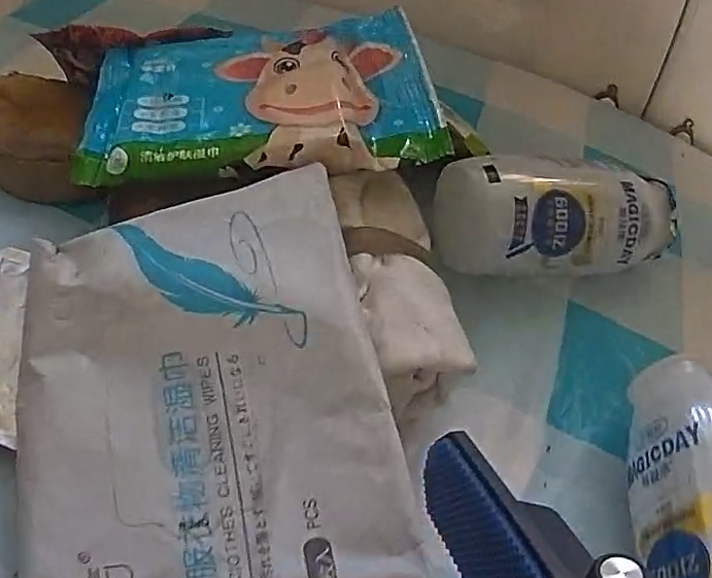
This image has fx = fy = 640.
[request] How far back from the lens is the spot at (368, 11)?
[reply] Roughly 35.6 centimeters.
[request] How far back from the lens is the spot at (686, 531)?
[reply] Roughly 14.2 centimeters.
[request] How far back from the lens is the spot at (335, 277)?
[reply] Roughly 16.1 centimeters.
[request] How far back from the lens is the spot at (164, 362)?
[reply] Roughly 14.6 centimeters.
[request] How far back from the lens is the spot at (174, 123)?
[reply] Roughly 19.4 centimeters.
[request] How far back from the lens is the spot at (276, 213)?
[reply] Roughly 17.1 centimeters.
